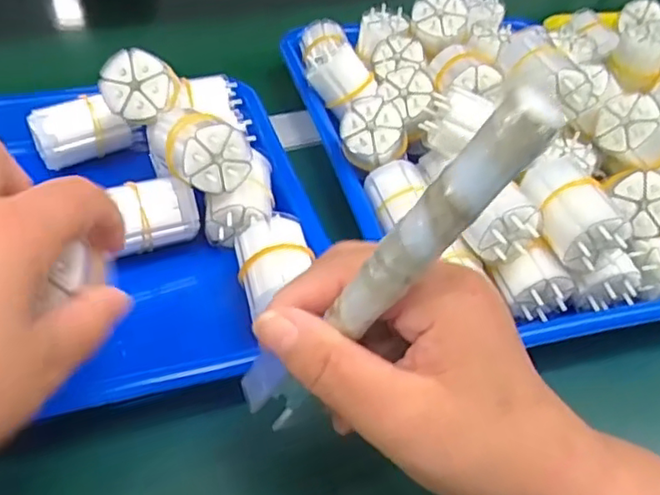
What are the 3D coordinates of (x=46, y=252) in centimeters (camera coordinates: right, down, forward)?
(-8.9, 0.2, 20.1)

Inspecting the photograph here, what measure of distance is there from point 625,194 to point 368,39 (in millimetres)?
220

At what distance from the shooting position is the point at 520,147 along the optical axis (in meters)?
0.169

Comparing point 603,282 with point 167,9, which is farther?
point 167,9

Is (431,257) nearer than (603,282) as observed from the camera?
Yes

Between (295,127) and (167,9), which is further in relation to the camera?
(167,9)

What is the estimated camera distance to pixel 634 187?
376 mm

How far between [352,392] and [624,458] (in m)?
0.102

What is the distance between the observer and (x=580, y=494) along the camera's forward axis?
0.692 feet

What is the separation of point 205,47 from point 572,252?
61.62 inches

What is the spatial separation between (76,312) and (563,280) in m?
0.249

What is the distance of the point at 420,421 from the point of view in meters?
0.205

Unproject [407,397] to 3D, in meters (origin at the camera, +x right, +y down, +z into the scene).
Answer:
(0.025, 0.048, 0.205)

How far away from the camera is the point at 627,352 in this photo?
22.76 inches

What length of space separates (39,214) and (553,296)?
0.260 m

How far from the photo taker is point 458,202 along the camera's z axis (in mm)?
181

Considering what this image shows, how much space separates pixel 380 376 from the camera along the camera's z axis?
20.7cm

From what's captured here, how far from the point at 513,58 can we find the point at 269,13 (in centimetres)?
138.9

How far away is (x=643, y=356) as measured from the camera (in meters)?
0.563

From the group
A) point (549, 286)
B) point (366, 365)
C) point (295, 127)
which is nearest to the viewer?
point (366, 365)

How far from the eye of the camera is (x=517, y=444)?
0.203 meters

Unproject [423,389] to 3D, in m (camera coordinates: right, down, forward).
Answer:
(0.030, 0.046, 0.206)

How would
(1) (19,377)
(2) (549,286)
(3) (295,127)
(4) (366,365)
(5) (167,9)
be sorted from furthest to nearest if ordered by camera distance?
(5) (167,9) → (3) (295,127) → (2) (549,286) → (4) (366,365) → (1) (19,377)
